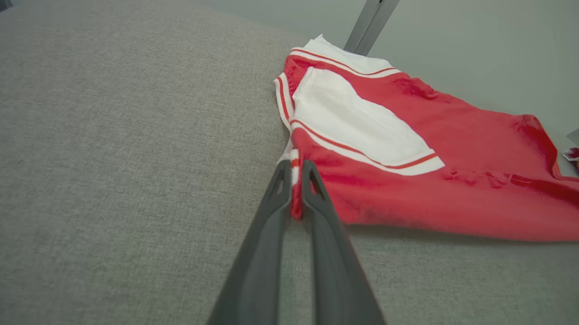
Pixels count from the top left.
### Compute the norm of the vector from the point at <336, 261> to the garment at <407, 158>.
~16.3 centimetres

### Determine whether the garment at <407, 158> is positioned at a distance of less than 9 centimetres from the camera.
No

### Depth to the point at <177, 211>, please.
~13.3 centimetres

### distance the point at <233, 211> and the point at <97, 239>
~7.4 centimetres

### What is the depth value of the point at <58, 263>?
~10.4 centimetres

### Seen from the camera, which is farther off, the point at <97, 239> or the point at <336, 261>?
The point at <97, 239>

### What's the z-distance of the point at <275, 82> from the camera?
~21.8 centimetres

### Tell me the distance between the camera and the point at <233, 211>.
~14.2 centimetres

